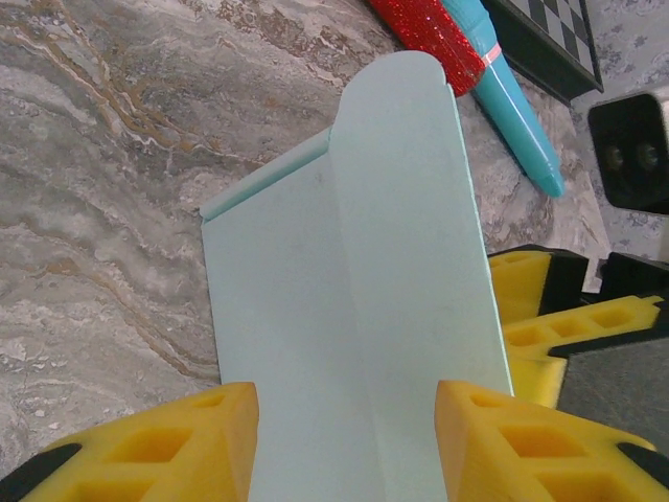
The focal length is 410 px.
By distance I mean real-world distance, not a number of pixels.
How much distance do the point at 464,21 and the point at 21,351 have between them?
0.362 m

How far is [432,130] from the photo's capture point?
0.327 ft

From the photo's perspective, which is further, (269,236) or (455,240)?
(269,236)

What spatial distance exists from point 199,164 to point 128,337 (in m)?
0.089

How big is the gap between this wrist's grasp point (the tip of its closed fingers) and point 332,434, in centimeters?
4.8

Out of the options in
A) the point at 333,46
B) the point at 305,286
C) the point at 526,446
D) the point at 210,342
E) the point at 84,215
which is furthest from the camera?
the point at 333,46

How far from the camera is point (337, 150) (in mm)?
123

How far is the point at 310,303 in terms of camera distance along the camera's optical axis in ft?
0.456

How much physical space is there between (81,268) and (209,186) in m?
0.070

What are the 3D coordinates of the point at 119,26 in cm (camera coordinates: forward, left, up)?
(19.4, 10.5, 10.7)

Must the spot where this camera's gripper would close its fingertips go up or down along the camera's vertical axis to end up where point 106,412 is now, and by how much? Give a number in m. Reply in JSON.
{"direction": "down", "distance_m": 0.030}

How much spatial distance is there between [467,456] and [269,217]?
0.355ft

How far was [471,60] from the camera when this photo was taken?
1.066 feet

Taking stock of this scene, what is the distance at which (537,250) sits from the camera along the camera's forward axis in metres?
0.181

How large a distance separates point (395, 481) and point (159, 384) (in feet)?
0.373

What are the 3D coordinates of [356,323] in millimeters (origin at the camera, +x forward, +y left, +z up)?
(122, -5, -21)

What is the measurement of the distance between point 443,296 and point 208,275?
131mm

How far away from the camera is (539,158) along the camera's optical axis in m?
0.401

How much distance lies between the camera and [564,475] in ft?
0.186

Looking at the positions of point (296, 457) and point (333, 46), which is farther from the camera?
point (333, 46)

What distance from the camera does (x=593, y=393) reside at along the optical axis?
0.099m

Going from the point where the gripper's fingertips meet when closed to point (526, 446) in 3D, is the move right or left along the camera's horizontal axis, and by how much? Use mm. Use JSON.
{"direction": "right", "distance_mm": 31}

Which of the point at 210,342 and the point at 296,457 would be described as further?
the point at 210,342

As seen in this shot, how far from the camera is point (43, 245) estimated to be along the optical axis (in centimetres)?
16.0

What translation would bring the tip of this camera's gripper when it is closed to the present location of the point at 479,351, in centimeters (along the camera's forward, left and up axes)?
(0.0, -3.1, 1.2)

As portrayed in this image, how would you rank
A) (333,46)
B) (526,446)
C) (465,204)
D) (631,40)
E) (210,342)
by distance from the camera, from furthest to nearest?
1. (631,40)
2. (333,46)
3. (210,342)
4. (465,204)
5. (526,446)

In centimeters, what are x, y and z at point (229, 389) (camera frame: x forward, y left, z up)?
(8.4, 2.3, -2.8)
